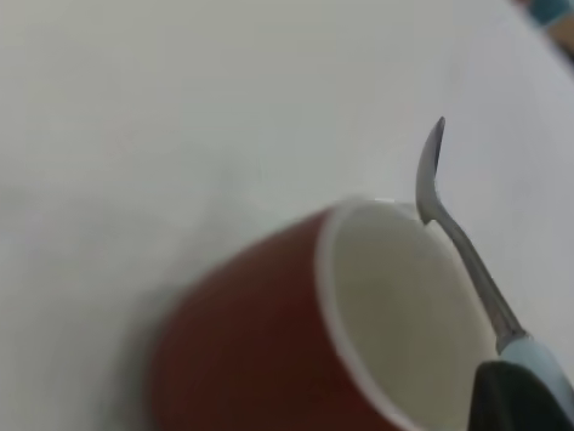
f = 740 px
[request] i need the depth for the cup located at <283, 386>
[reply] 20.2 cm
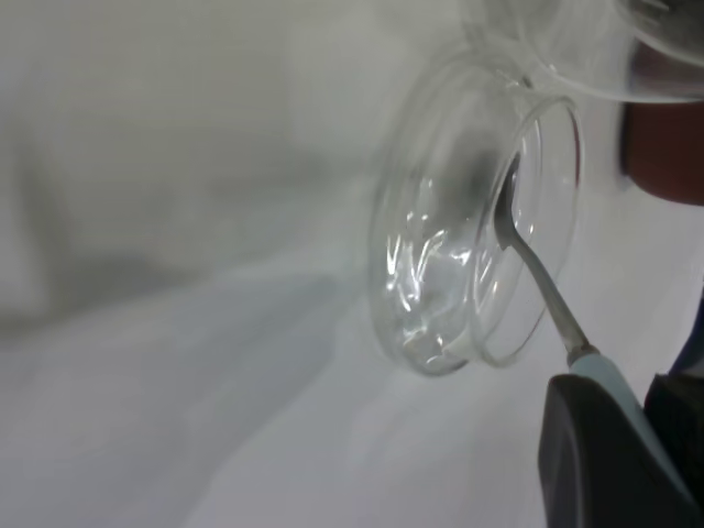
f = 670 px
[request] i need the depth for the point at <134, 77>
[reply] 9.9 cm
